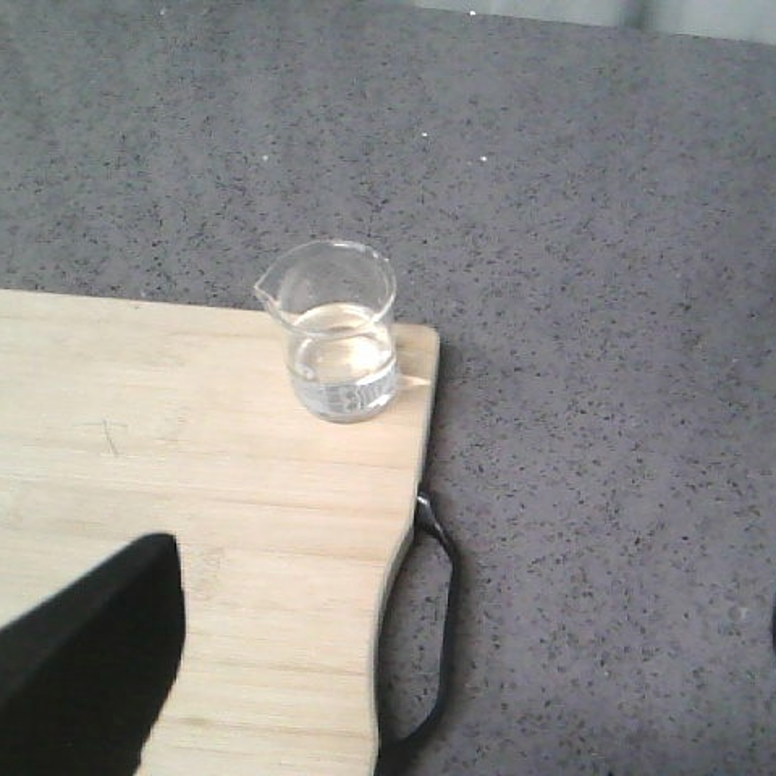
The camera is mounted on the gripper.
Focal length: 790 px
1. what in-plane offset gets the end effector aligned with the black handle at (396, 752) in the wrist cam view
Give it in cm. A rough figure will do.
Left: 3 cm, then down: 13 cm
2. What's the distance to the black handle at (396, 752) from the camera position, in cm? A rough figure will do.
25 cm
